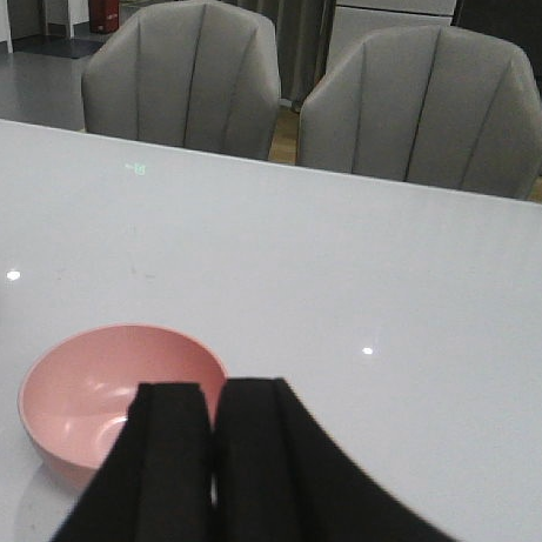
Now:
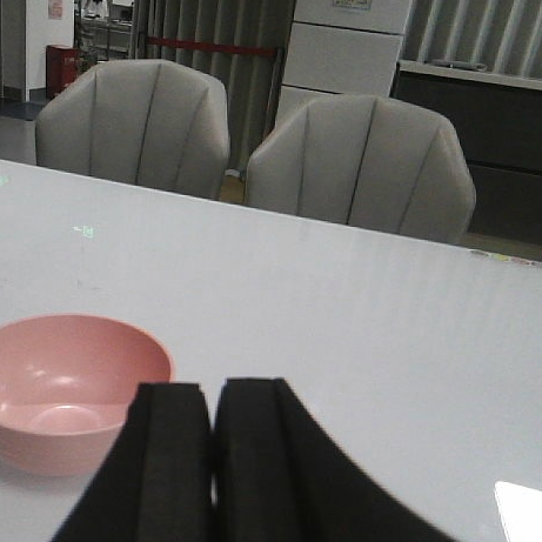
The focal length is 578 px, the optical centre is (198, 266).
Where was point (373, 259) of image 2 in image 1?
[435, 224]
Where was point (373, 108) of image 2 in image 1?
[436, 41]
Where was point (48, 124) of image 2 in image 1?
[94, 79]
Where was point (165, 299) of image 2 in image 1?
[218, 285]
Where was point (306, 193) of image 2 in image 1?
[363, 139]
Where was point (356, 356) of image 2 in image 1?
[416, 345]
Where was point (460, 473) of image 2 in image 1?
[524, 479]
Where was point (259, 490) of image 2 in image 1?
on the gripper
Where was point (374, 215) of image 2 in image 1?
[437, 159]
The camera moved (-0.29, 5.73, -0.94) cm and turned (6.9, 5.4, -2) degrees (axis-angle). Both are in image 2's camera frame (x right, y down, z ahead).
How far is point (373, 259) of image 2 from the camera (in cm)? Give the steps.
Same point in image 1: (435, 224)
Lens distortion: small
Corrected for the turn = (435, 224) rotated by (-6.9, -5.4, 2) degrees = (373, 301)
Parallax in y = 301 - 259 = 42 px
Pixels from centre = 301 - 266 = 35 px
Depth = (focal length * move down - pixels from centre * move ahead) / parallax = (578 * 5.73 - 35 * (-0.94)) / 42 = (3311.94 - (-32.9)) / 42 = 3344.84 / 42 = 79.6 cm
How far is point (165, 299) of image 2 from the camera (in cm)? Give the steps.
Same point in image 1: (218, 285)
Lens distortion: small
Corrected for the turn = (218, 285) rotated by (-6.9, -5.4, 2) degrees = (161, 355)
Parallax in y = 355 - 299 = 56 px
Pixels from centre = 355 - 266 = 89 px
Depth = (focal length * move down - pixels from centre * move ahead) / parallax = (578 * 5.73 - 89 * (-0.94)) / 56 = (3311.94 - (-83.66)) / 56 = 3395.6 / 56 = 60.6 cm
